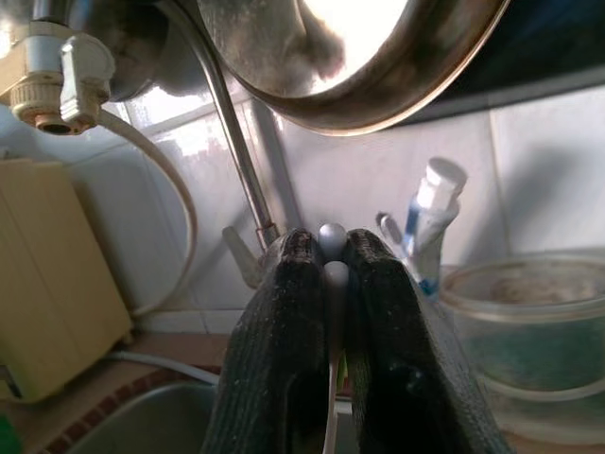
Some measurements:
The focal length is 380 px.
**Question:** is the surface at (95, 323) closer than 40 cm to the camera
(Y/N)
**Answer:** N

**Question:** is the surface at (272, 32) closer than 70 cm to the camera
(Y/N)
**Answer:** Y

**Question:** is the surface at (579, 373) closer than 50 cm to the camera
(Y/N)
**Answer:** Y

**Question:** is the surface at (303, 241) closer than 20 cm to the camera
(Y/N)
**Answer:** Y

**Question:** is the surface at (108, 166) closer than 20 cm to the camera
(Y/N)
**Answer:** N

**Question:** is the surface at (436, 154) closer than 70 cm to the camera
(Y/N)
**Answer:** Y

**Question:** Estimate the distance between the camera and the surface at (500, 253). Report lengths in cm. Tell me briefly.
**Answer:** Maybe 32.7 cm.

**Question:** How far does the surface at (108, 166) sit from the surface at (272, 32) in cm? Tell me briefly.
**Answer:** It's about 33.8 cm.

